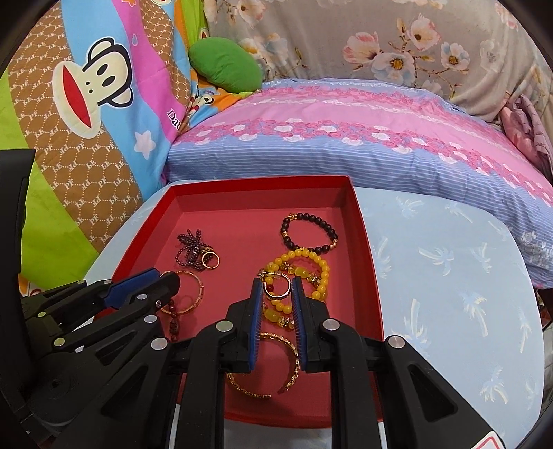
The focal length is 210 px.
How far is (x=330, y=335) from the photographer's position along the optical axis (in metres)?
0.069

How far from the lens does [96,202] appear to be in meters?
0.255

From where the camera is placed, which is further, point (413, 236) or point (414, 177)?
point (414, 177)

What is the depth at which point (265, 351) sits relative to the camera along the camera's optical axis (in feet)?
0.514

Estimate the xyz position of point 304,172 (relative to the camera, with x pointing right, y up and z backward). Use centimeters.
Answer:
(4.6, 10.2, -35.5)

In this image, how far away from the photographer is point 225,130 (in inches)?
17.08

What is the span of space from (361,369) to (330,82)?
1039 mm

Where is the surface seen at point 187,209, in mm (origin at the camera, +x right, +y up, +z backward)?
(-132, 34, -296)

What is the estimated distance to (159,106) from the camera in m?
0.371

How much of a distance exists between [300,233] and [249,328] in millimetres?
171

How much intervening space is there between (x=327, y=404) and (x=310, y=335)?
10.6cm

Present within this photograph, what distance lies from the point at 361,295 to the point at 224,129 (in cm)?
44.4

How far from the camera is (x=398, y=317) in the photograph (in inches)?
6.26

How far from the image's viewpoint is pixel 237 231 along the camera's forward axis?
260 mm

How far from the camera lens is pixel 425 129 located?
0.391 meters

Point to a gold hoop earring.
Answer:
(277, 286)

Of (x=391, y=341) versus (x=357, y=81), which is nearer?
(x=391, y=341)

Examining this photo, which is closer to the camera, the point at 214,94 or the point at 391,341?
the point at 391,341
